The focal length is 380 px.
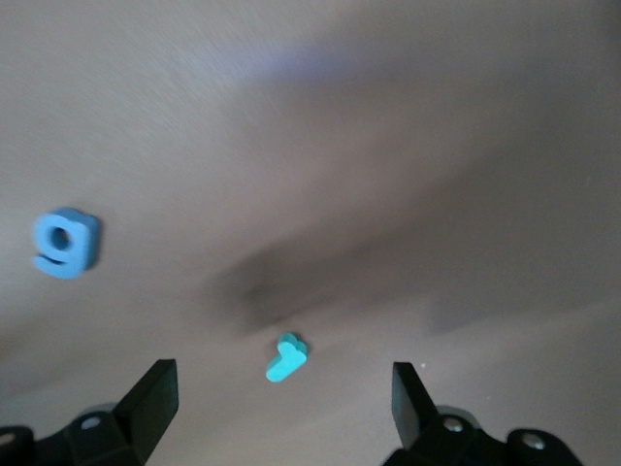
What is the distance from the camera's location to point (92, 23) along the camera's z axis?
0.140 metres

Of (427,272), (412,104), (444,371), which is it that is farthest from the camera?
(444,371)

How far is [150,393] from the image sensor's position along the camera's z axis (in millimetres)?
123

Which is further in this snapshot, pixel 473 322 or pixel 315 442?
pixel 315 442

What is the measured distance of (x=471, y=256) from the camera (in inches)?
6.71

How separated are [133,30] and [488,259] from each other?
0.175 m

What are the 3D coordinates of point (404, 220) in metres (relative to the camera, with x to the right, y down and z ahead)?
(0.040, -0.006, 0.165)

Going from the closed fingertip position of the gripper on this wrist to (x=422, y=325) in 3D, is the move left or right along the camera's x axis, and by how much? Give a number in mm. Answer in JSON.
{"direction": "right", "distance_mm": 65}

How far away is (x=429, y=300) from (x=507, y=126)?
0.276 ft

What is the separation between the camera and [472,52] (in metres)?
0.138

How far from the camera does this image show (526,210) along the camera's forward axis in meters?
0.161

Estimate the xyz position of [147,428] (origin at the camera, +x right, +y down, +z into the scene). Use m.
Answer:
(-0.054, 0.063, 0.121)

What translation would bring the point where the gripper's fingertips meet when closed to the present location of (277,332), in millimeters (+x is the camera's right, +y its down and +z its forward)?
(-8, -10, 29)

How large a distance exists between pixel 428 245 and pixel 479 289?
0.035m

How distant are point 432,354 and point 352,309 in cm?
5.0

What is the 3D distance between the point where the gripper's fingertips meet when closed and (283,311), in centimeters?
3.2

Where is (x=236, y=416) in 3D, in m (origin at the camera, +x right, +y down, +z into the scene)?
(-0.045, 0.106, 0.218)

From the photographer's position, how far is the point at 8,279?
187mm

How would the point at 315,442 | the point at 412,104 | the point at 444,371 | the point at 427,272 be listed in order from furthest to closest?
1. the point at 315,442
2. the point at 444,371
3. the point at 427,272
4. the point at 412,104

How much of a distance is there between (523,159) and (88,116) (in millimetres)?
180

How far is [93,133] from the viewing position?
15.7 centimetres

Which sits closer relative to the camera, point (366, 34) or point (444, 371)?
point (366, 34)

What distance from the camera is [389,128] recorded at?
5.92 inches

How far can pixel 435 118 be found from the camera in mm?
148

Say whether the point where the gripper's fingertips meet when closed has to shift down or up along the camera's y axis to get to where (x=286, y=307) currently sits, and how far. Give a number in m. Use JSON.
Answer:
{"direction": "up", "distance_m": 0.024}

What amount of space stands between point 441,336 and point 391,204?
7.6 cm

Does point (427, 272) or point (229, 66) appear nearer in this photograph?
point (229, 66)
